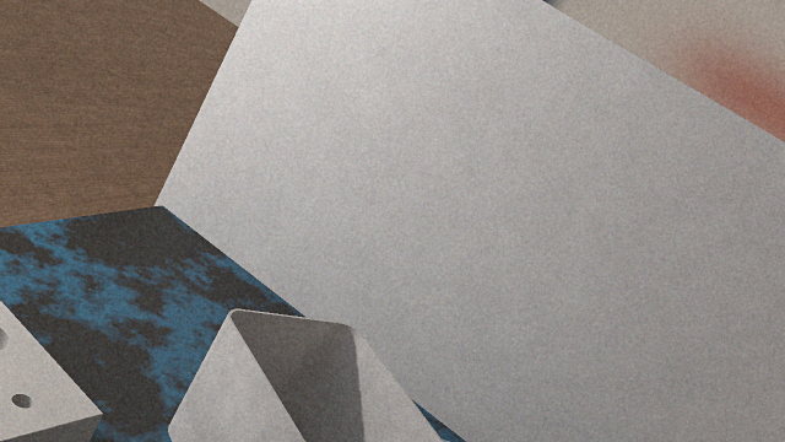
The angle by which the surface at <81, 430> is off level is 90°.
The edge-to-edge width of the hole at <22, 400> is 0.7 inches.
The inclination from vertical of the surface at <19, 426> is 90°.
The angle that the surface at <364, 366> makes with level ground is 90°.
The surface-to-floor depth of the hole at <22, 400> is 0.3 inches.
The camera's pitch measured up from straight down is 72°.
